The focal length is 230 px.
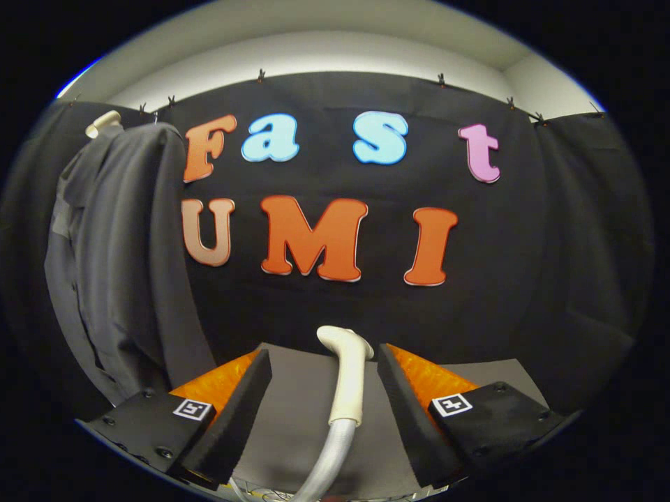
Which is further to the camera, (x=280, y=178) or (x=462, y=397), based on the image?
(x=280, y=178)

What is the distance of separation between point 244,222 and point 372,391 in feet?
2.79

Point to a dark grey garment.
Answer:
[120, 258]

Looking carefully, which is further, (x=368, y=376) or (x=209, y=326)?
(x=209, y=326)

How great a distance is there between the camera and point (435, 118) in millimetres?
745

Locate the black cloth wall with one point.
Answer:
[535, 279]

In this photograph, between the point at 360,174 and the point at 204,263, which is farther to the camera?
the point at 204,263

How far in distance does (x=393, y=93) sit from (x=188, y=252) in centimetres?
130.8

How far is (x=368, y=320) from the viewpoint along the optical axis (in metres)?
0.89

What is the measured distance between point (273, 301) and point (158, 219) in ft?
2.63

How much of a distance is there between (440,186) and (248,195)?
0.77m

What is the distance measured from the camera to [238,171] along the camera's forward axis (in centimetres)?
87.4

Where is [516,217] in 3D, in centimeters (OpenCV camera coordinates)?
(79.6, -17.9, 75.8)

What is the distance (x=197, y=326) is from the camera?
0.800 ft

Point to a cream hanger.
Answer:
(102, 124)

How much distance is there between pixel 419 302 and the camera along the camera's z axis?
86.3 centimetres

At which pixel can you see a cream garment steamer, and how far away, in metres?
[350,380], 0.231 metres

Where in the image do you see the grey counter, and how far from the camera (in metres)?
(298, 397), 0.266 metres

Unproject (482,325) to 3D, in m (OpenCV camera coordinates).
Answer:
(0.679, 0.377, 0.835)

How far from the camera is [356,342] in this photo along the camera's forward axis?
34.3 cm

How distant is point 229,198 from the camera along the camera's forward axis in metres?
0.90

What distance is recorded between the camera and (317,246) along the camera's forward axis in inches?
34.39
